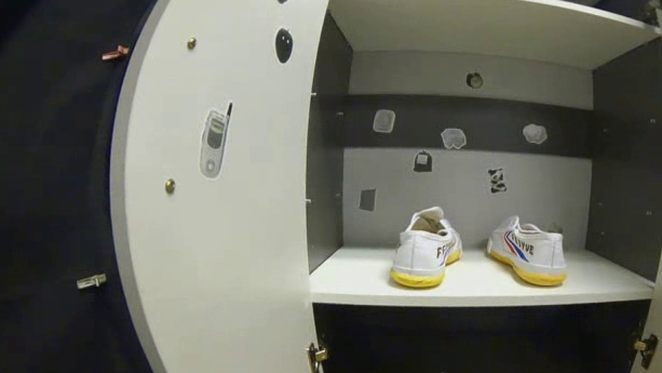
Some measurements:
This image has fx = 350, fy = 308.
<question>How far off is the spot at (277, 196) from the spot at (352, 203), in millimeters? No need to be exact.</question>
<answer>358 millimetres or so.</answer>
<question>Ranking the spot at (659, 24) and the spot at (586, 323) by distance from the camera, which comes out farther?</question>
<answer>The spot at (586, 323), by depth.</answer>
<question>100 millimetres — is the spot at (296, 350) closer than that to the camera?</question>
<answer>Nope.</answer>
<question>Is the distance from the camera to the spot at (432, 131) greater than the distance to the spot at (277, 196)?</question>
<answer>Yep.</answer>
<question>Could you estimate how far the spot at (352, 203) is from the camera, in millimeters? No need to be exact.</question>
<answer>Roughly 677 millimetres from the viewpoint.</answer>
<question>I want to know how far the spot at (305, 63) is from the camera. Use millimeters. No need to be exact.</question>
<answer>Depth: 375 millimetres.</answer>
